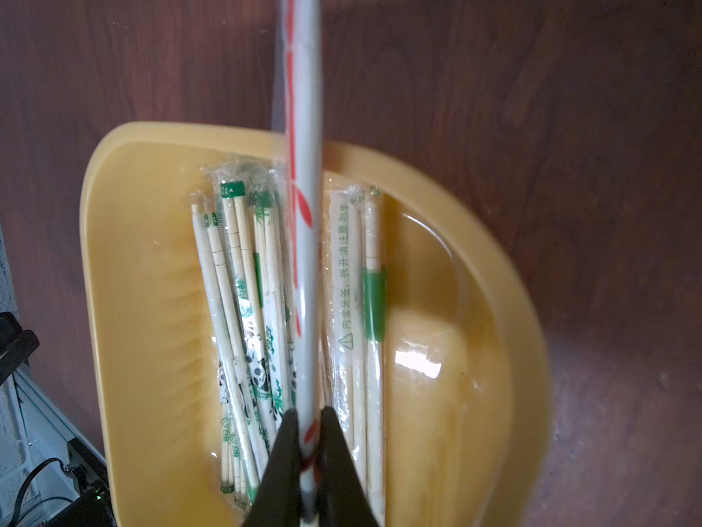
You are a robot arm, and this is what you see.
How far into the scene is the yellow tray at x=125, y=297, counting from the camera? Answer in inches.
Around 5.2 in

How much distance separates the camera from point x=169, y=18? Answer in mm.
Around 143 mm

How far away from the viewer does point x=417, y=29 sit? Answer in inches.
Around 4.1 in

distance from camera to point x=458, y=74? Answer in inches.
Around 4.1 in

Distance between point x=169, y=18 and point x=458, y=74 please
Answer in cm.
Around 14.9 cm

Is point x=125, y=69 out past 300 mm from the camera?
No

